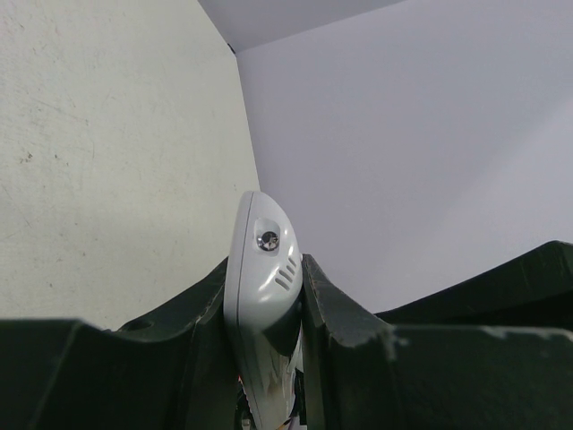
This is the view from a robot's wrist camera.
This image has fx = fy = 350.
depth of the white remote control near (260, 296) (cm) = 8.8
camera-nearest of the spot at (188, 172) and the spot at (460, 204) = spot at (188, 172)
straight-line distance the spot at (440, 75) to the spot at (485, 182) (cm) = 27.2
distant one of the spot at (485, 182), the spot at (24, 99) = spot at (485, 182)
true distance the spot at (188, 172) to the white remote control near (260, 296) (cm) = 44.1
